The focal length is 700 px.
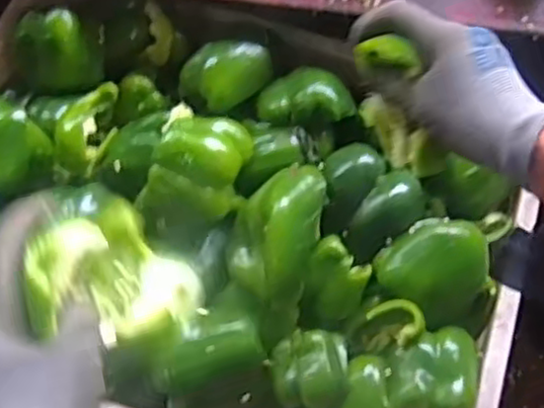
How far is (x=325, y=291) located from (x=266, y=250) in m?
0.056

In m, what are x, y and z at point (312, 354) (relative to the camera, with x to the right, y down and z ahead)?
(0.031, 0.109, 0.525)

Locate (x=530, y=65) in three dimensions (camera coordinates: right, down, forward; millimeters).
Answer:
(345, -184, 895)

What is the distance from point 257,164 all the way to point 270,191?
0.044 metres

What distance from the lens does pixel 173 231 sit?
558mm

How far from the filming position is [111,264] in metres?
0.416

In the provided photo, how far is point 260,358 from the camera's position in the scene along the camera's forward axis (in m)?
0.530

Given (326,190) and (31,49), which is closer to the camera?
(326,190)

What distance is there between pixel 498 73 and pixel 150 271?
229 millimetres

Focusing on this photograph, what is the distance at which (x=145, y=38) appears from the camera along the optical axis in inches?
25.84

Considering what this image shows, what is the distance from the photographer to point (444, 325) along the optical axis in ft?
1.847

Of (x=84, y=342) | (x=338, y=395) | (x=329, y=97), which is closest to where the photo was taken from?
(x=84, y=342)

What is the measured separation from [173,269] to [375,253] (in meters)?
0.197

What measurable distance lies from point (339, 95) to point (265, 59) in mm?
70

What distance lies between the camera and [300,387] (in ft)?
1.713

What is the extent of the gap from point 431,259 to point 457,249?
25 mm

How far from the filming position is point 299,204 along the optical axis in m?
0.537

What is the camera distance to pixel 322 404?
1.709 feet

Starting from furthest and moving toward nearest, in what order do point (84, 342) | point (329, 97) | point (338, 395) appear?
point (329, 97), point (338, 395), point (84, 342)

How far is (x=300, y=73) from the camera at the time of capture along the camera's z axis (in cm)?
61.0

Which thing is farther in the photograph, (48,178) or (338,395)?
(48,178)

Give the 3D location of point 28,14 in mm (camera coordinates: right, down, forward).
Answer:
(-211, -167, 641)
